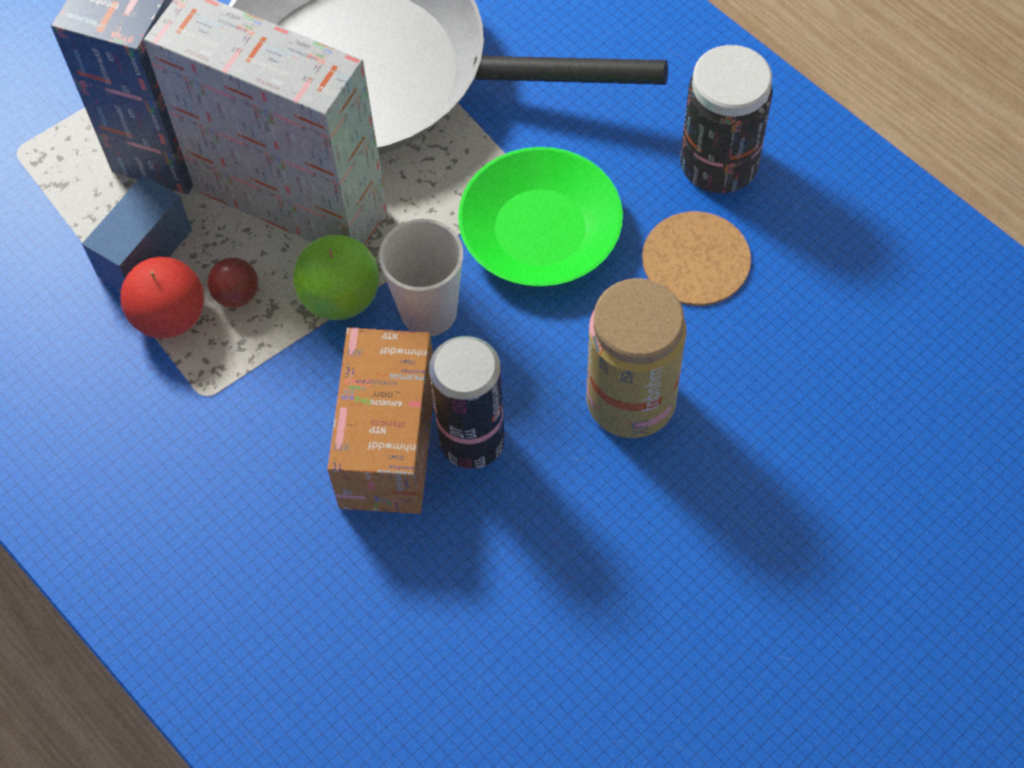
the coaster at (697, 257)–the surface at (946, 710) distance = 1.4 feet
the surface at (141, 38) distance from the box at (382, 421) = 1.2 feet
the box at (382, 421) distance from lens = 4.2 feet
